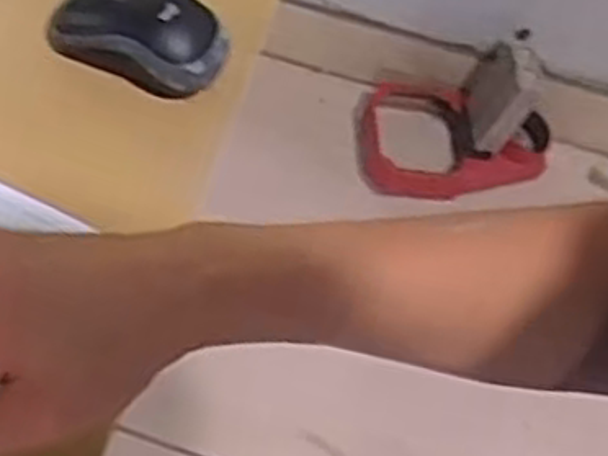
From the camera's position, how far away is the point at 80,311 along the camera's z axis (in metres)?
0.366

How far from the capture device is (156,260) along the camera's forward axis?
399 millimetres

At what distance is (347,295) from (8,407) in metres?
0.138

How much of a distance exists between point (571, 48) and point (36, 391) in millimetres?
1535

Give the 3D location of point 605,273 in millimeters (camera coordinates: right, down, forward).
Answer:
(130, 19, 477)

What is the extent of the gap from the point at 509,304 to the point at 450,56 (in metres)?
1.450

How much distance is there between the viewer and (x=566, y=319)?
47.3 centimetres

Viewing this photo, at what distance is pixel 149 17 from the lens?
1.742 ft

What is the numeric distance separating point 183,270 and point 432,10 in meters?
1.455

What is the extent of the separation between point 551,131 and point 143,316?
160.3 cm

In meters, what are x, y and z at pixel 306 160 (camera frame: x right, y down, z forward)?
(0.003, -0.113, 1.777)

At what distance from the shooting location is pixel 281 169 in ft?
5.796

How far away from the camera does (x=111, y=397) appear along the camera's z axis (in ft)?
1.251

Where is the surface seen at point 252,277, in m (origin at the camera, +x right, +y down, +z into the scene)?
(-0.020, 0.019, 0.407)

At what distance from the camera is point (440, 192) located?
1.845m

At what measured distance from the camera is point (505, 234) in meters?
0.458

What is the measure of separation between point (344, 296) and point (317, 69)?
5.185 feet

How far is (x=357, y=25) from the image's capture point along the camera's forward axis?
6.131 feet
